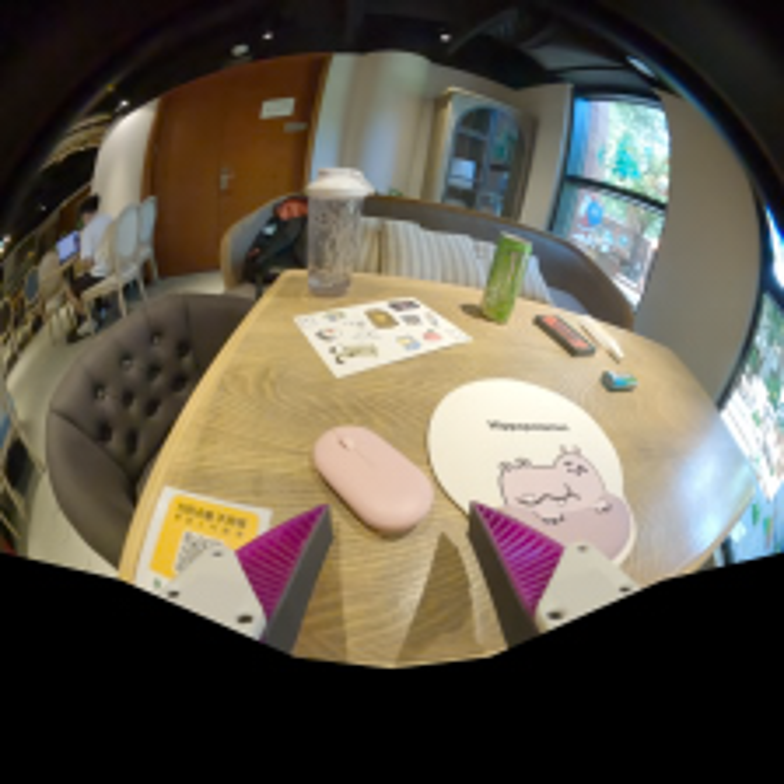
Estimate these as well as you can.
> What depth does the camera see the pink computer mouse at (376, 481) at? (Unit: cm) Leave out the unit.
21.3
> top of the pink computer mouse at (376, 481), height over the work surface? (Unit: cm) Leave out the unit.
2.1
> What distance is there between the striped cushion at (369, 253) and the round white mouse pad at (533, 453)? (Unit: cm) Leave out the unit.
117.6
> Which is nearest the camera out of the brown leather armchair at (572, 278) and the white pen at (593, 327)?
white pen
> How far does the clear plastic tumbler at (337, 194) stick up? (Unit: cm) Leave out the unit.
20.2
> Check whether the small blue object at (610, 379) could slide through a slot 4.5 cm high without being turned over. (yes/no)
Yes.
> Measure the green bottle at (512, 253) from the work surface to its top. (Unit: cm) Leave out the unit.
13.8
